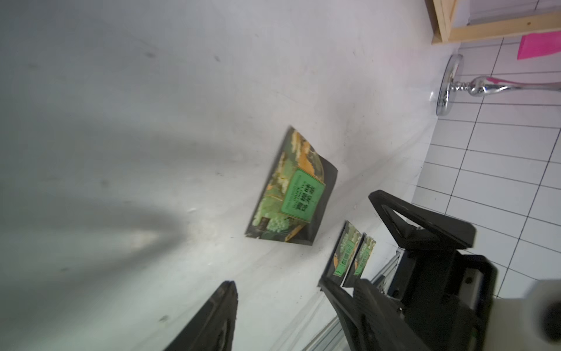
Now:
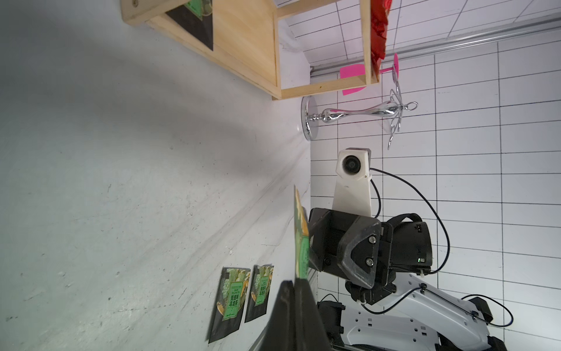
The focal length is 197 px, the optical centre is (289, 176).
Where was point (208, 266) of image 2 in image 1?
[337, 212]
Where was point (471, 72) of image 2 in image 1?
out of view
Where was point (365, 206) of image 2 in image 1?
moved
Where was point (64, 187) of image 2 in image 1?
[280, 43]
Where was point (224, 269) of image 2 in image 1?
[346, 223]
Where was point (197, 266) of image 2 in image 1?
[331, 207]
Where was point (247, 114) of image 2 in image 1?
[409, 49]
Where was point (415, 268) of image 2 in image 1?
moved
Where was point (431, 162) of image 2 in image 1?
out of view
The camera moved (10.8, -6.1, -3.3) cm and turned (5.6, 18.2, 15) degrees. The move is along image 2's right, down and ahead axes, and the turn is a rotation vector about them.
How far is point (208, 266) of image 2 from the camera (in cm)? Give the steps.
In image 1: (337, 212)
Lens distortion: small
Without the rotation = (337, 212) rotated by (-5.6, -18.2, -15) degrees = (285, 225)
Parallax in x = 285 - 208 = 77 px
Pixels from centre = 285 - 289 = -4 px
Depth = (focal length · move right - pixels from centre · move ahead) / parallax = (197 · 10.8 - (-4) · (-3.3)) / 77 = (2127.6 - 13.2) / 77 = 2114.4 / 77 = 27.5 cm
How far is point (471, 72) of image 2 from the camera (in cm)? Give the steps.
In image 1: out of view, so can't triangulate
Estimated depth ≈ 62.9 cm
